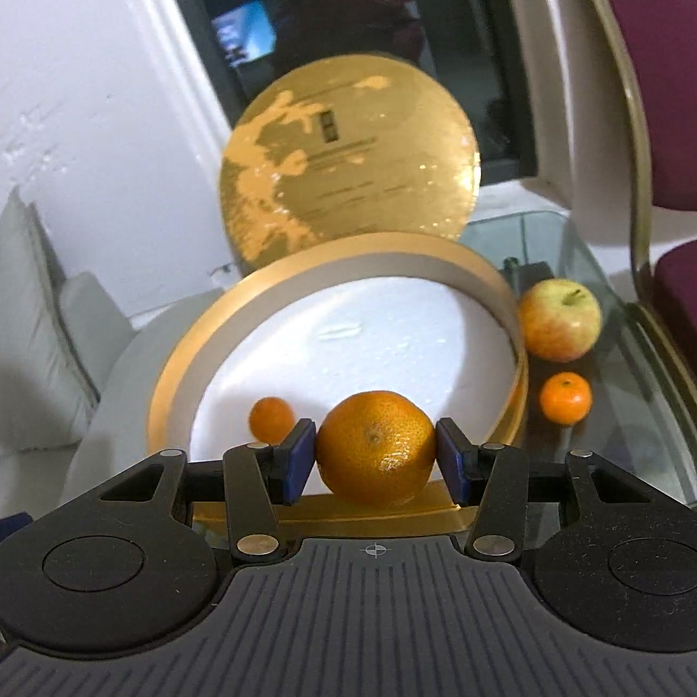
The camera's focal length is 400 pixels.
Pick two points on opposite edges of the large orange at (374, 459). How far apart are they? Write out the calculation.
Real size ≈ 4.1 cm
Edges: (369, 506), (382, 390)
Size in the image = sqrt((382 - 369)^2 + (506 - 390)^2) = 117 px
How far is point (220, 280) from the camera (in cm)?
65.1
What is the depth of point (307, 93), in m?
0.474
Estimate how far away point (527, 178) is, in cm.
62.1
